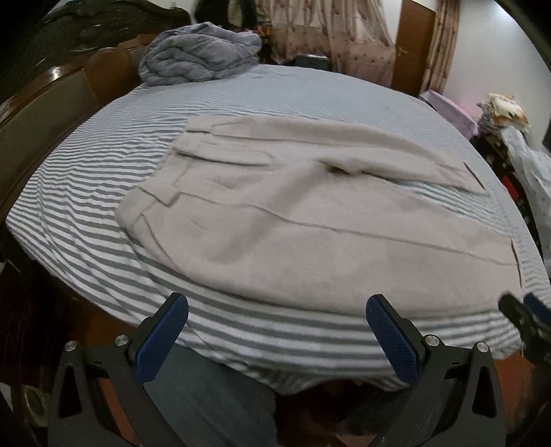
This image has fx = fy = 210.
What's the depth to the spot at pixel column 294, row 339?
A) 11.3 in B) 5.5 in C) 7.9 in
C) 7.9 in
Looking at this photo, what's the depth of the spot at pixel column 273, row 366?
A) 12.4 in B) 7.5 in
B) 7.5 in
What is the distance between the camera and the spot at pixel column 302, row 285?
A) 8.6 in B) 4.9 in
A) 8.6 in
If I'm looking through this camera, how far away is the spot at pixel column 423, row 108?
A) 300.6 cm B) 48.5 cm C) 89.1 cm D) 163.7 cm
C) 89.1 cm
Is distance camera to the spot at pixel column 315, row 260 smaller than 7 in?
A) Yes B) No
B) No
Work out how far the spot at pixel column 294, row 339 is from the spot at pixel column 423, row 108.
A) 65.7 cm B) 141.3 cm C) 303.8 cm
B) 141.3 cm
